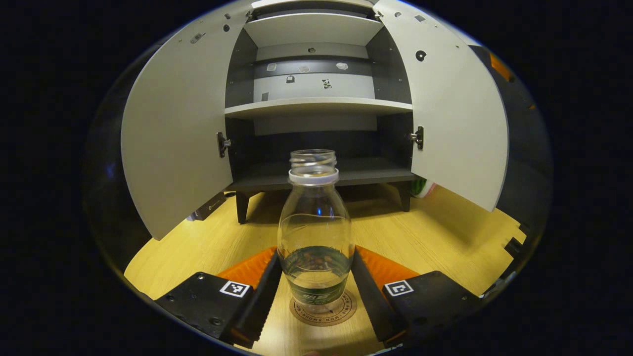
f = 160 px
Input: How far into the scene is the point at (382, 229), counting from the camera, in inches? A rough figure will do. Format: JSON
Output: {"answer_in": 14}
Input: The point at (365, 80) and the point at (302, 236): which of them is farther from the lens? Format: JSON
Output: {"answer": "point at (365, 80)"}
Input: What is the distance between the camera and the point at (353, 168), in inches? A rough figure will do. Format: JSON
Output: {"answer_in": 16}
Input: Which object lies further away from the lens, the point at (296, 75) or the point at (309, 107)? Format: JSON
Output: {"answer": "point at (296, 75)"}
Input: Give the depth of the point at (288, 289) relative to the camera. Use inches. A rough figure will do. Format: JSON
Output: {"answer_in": 8}
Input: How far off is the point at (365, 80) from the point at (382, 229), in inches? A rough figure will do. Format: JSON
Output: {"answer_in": 25}
